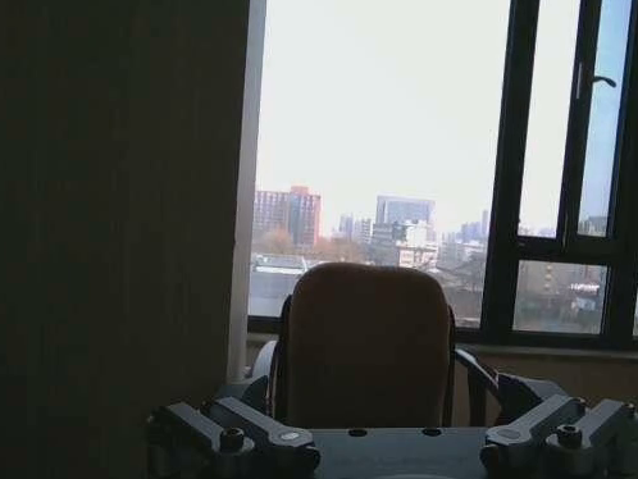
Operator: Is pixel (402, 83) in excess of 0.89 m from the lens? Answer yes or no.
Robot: Yes.
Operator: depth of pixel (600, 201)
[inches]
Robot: 69.2 in.
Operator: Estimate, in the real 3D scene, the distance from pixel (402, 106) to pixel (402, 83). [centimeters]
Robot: 7.4 cm.
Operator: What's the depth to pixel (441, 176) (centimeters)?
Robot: 169.3 cm.
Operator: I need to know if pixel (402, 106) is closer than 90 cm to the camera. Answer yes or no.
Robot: No.
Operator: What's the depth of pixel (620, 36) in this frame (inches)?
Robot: 68.3 in.
